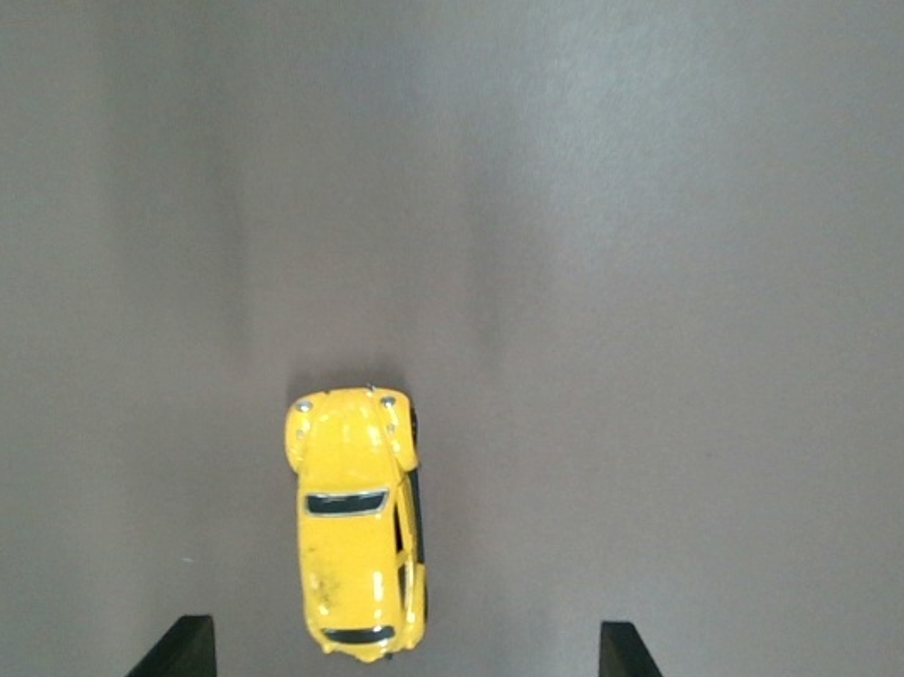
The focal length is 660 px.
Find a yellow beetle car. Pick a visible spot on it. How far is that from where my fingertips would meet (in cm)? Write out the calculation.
Where the fingertips would meet: at (413, 633), depth ≈ 16.4 cm
Yellow beetle car: at (352, 452), depth ≈ 23.2 cm
Ahead = object depth − fingertip depth = 23.2 − 16.4 = 6.8 cm
Right of the fingertips ≈ -2.6 cm
Down from the fingertips ≈ -3.9 cm
Total distance = √(ahead² + right² + down²) = √(6.8² + (-2.6)² + (-3.9)²) = 8.3 cm
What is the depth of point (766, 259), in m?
0.25
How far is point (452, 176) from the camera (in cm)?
24.8
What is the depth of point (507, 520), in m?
0.26
